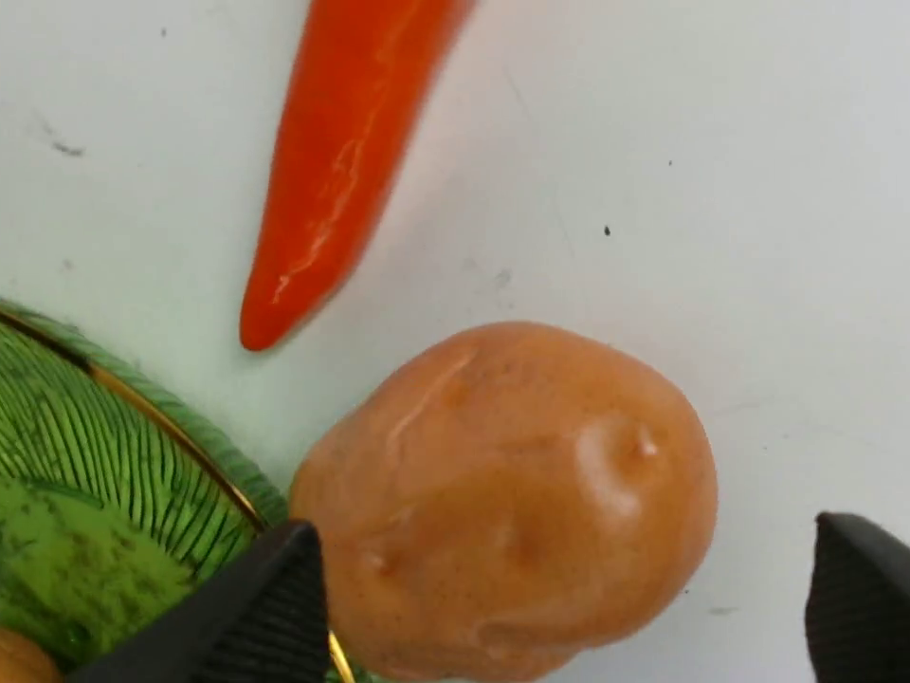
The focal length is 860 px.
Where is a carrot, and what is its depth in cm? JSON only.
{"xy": [326, 172], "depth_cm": 17.8}
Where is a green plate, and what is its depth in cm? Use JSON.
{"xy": [52, 446], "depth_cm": 24.3}
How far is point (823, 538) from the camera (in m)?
0.111
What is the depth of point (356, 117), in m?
0.171
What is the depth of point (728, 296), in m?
0.184
